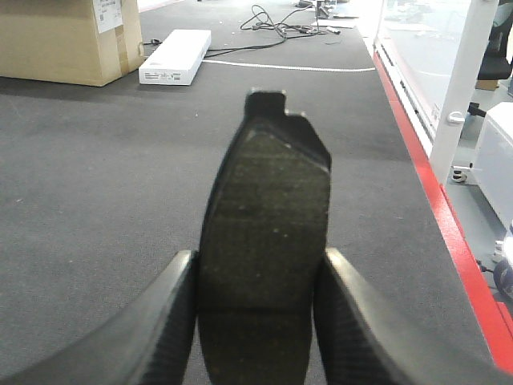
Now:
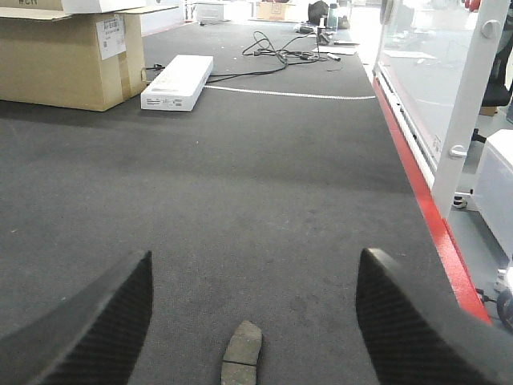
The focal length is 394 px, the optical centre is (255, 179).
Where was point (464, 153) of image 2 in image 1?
[462, 119]
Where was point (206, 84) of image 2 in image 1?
[204, 59]
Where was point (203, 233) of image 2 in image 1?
[204, 200]
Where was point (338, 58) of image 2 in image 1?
[338, 32]
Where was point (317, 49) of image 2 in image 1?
[317, 22]
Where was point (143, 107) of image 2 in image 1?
[141, 81]
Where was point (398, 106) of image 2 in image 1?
[398, 78]
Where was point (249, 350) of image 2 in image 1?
hidden
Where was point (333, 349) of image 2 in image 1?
hidden
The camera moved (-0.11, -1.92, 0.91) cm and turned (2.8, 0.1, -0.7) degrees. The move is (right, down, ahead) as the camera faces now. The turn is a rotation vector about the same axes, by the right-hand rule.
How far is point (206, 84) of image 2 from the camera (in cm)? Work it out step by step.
In image 1: (204, 59)
Lens distortion: small
With the camera's turn undone = (204, 59) rotated by (-2.8, -0.1, 0.7) degrees = (205, 79)
Parallax in y = 79 − 84 = -5 px, too small to triangulate
Estimated depth ≈ 135.9 cm
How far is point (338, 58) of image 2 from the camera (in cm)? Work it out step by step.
In image 1: (338, 32)
Lens distortion: small
With the camera's turn undone = (338, 32) rotated by (-2.8, -0.1, 0.7) degrees = (338, 55)
Parallax in y = 55 − 58 = -3 px, too small to triangulate
Estimated depth ≈ 182.2 cm
